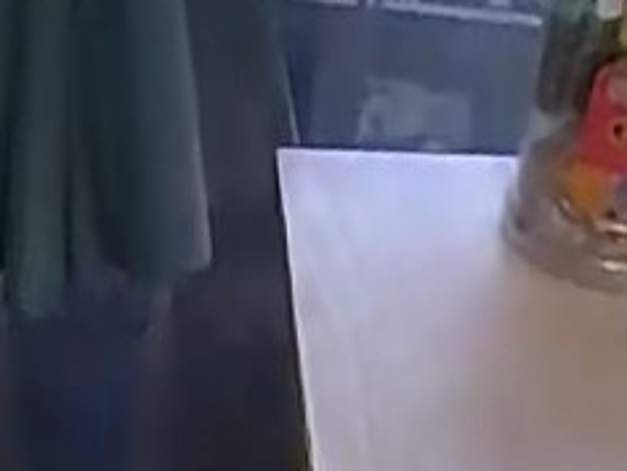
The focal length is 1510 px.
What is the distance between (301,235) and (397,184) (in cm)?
7.3

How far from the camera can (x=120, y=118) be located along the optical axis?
806 mm

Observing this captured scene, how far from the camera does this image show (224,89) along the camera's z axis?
3.474 feet

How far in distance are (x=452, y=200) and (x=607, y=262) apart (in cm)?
8.7

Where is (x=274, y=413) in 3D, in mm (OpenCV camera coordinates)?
(-24, 113, 960)

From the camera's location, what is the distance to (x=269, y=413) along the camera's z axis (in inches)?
38.07

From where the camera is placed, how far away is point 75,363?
3.327ft

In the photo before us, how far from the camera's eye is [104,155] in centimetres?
84.4

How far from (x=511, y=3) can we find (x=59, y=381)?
48.4 cm

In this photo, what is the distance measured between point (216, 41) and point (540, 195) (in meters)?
0.400

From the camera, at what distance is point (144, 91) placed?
783mm

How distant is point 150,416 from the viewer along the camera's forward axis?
1028 millimetres

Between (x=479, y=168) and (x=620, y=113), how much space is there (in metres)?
0.125

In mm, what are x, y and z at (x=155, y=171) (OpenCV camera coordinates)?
(-86, -35, 834)

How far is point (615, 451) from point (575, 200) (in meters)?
0.111

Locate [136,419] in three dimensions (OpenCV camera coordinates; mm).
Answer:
(-120, 125, 1033)

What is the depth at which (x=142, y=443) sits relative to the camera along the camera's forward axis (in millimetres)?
1046

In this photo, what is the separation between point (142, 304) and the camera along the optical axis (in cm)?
92.4
